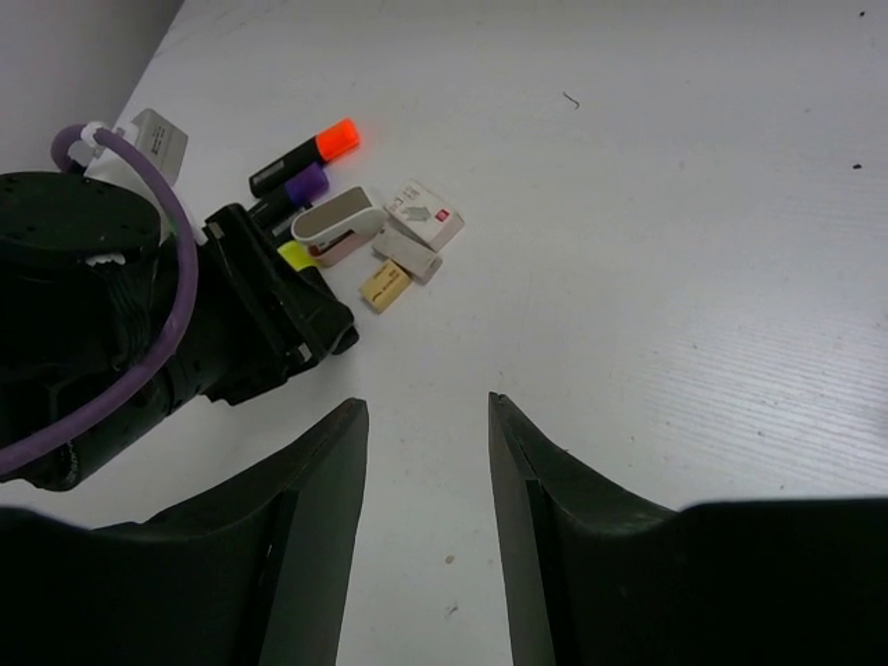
Input: How far in the gripper's pointing direction does the orange cap at 337,139 lie beyond the fingertips? Reply in plain English.
Output: The along-axis distance from the fingertips to the orange cap at 337,139 works out to 328 mm.
Input: left or right for the tan eraser at 390,280
Reply in plain English.
Output: Relative to the end effector, the tan eraser at 390,280 falls on the left.
Input: Say whether the arm needs to shift left or right to align with the purple cap at 310,183. Reply in plain English.
Output: Relative to my fingers, the purple cap at 310,183 is on my left.
